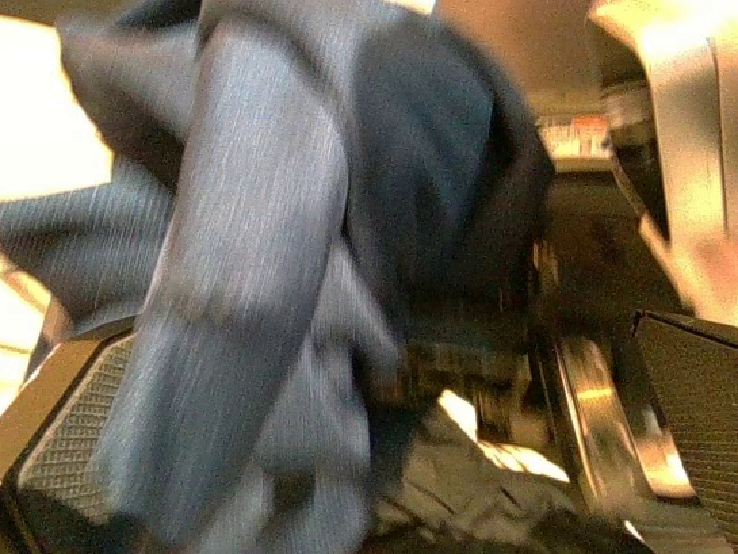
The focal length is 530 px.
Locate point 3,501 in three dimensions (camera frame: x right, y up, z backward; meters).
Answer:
(-0.041, -0.026, -0.058)

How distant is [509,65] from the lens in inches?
11.93

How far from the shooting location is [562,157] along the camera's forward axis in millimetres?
320

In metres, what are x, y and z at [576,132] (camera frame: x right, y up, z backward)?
(0.119, 0.084, -0.307)

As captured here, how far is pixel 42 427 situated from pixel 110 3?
0.768 feet

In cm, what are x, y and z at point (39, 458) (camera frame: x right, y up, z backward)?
(-4.0, -2.2, -6.3)

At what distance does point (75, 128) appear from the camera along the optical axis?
0.857ft

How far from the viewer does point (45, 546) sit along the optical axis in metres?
0.06

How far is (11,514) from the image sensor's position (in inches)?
2.31

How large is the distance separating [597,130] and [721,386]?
0.25 metres

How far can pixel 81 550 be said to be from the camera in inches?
2.71

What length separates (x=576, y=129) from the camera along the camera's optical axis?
1.005ft

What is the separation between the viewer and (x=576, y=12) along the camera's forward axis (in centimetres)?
27.3

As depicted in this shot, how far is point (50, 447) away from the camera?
6.5cm
